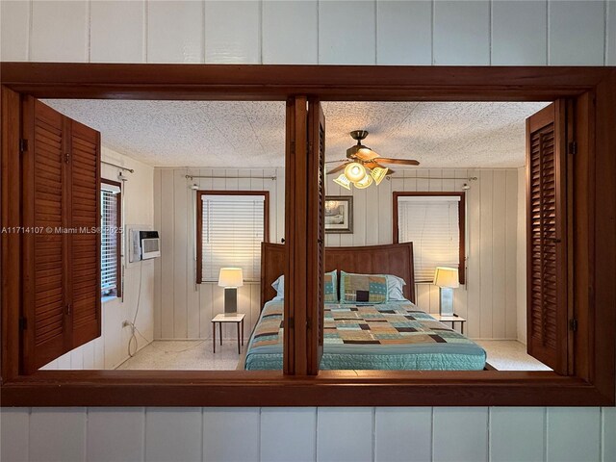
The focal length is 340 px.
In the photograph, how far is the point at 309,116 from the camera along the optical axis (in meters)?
1.22

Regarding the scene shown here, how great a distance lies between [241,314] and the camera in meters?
4.38

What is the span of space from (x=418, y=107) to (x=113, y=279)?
3.34m

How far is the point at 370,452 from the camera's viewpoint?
118 cm

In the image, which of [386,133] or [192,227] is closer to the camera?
[386,133]

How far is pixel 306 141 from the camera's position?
3.98ft

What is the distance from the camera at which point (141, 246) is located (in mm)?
3947

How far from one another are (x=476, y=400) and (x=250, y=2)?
5.17 feet

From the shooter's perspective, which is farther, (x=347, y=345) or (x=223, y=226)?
(x=223, y=226)

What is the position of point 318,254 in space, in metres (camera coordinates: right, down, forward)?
(0.04, 0.09, 1.25)

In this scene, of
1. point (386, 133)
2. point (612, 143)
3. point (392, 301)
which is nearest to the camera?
point (612, 143)

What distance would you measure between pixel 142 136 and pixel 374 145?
2157 millimetres

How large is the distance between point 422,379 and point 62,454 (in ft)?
4.20

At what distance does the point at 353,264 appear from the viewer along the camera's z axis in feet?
14.3

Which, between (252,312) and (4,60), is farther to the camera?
(252,312)

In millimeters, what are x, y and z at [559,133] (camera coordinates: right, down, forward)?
(906, -352, 1230)

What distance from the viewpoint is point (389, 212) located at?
14.9 feet

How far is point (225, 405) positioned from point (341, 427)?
15.9 inches

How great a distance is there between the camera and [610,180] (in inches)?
45.9

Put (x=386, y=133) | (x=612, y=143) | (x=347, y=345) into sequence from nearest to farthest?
1. (x=612, y=143)
2. (x=347, y=345)
3. (x=386, y=133)

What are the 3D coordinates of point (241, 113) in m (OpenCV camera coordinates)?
(-0.48, -0.85, 2.46)

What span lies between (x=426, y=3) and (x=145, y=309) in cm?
427

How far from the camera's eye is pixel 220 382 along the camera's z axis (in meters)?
1.17
